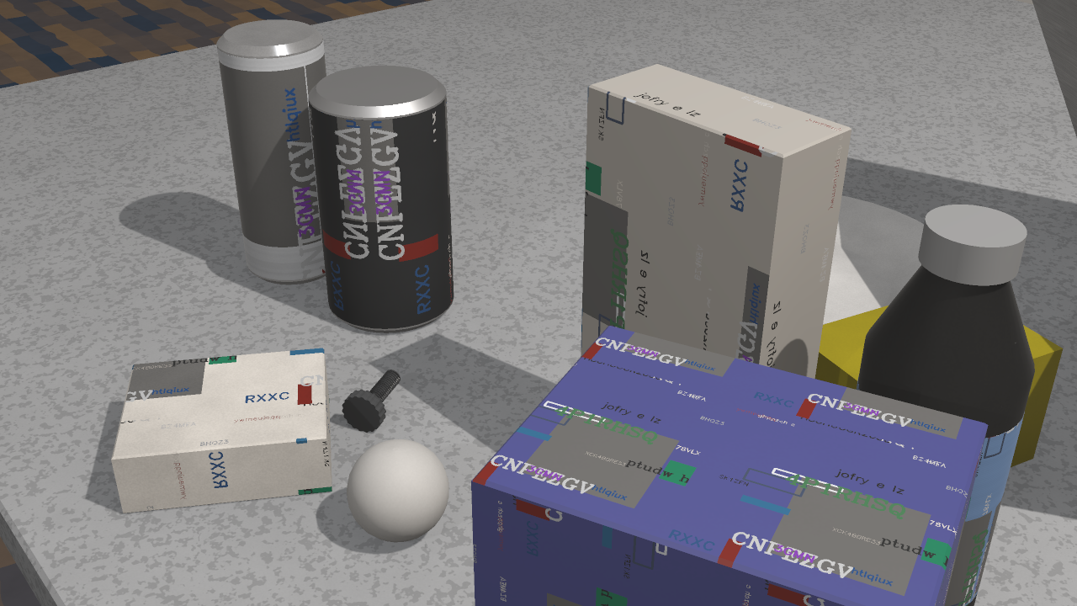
Can you see whether the surface at (958, 49) or the box at (224, 431) is farther from the camera? Answer in a sentence.
=> The farther one is the surface at (958, 49).
From where this photo was taken, how far away is the ball at (397, 490)? Round it. Answer in a sentence.
=> It's about 17 in away.
What depth would a depth sensor at the camera report for the can at (274, 145)? Round it. Tell me briefly.
=> Looks like 23 in.
